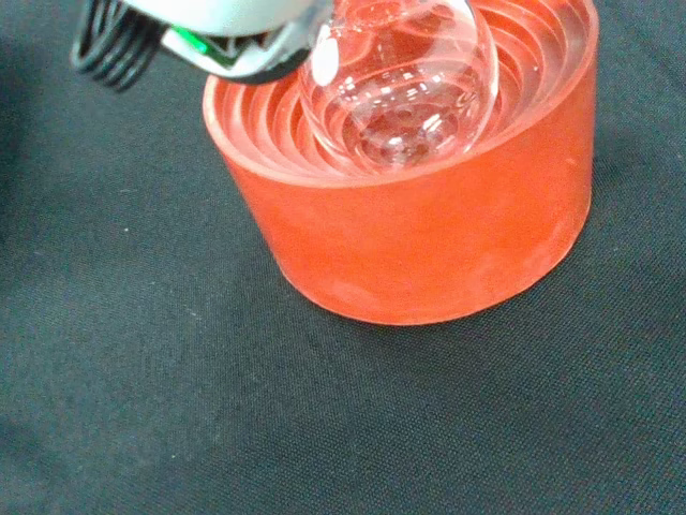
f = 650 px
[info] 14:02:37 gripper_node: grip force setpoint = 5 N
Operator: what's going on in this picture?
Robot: a clear, round glass-like object is sitting in a ridged red-orange holder on dark fabric, with part of a gripper and some black cables at the top.
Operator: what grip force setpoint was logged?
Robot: 5 N
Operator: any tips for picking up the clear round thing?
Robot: grip it gently, since it looks smooth and fragile.
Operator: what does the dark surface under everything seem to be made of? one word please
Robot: fabric
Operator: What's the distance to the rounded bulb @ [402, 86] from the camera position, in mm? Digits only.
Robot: 157
